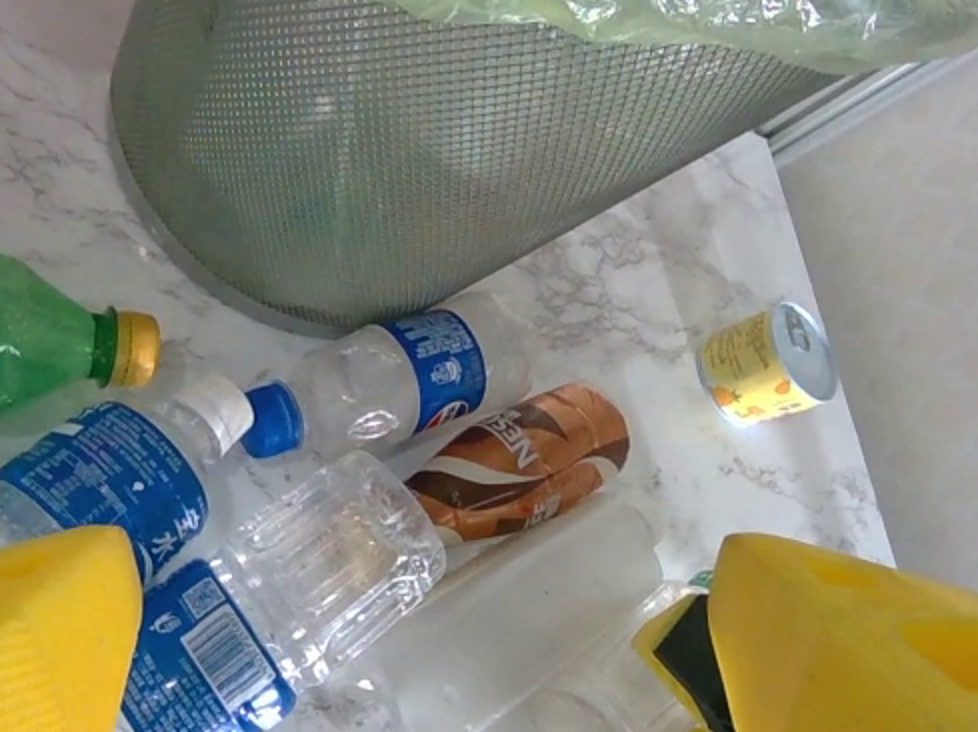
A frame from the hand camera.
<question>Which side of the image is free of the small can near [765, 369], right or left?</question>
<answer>Left</answer>
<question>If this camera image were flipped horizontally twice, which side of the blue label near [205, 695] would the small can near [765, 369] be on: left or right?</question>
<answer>Right</answer>
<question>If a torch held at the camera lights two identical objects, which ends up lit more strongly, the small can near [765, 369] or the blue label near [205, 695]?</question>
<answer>The blue label</answer>
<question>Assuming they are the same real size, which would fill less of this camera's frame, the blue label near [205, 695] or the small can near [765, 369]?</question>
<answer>The small can</answer>
